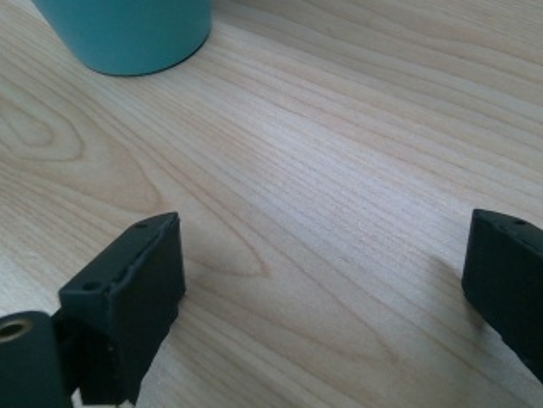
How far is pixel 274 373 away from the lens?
0.105 meters

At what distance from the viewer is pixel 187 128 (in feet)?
0.489

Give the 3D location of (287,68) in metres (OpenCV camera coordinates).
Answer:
(0.007, -0.060, 0.162)

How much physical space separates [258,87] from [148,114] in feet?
0.153

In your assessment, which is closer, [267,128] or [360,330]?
[360,330]

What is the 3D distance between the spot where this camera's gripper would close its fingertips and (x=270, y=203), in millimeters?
25

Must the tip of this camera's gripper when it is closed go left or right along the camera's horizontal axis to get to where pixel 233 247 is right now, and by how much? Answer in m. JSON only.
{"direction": "left", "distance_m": 0.027}

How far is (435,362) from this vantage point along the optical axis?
4.07 inches

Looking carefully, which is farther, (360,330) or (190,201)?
(190,201)

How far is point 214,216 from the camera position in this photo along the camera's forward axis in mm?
129

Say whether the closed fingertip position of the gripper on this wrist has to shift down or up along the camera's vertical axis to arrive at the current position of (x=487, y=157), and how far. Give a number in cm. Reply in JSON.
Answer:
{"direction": "up", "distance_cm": 2.4}

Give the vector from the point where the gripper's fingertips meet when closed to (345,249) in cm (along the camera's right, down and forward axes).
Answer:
(1.0, 0.8, 1.0)

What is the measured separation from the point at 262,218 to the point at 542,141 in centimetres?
11.4

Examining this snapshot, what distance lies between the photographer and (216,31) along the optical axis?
0.177 meters

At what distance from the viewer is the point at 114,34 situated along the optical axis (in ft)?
0.479

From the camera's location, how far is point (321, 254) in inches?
4.76

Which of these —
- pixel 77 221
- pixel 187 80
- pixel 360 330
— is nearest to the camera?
pixel 360 330

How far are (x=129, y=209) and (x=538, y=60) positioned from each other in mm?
186

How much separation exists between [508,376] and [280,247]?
0.076 meters

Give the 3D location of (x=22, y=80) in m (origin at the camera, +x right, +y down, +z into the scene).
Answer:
(-0.108, -0.054, 0.166)

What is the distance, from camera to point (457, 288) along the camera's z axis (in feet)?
0.371

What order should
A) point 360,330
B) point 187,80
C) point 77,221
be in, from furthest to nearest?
point 187,80 → point 77,221 → point 360,330

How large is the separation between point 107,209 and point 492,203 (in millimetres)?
137

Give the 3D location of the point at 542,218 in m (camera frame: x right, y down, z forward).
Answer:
(0.094, 0.005, 0.123)

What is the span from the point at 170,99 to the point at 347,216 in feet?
0.291

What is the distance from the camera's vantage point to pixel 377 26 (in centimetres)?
17.4
